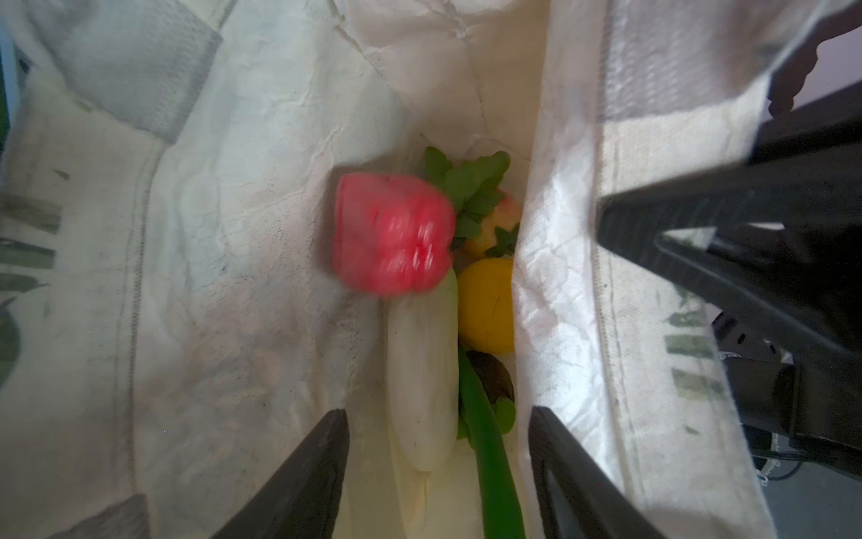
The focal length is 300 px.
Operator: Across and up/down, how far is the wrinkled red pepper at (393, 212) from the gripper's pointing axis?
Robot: 1.8 centimeters to the left, 4.3 centimeters up.
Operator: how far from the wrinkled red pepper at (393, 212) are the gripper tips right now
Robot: Roughly 8.4 centimeters.
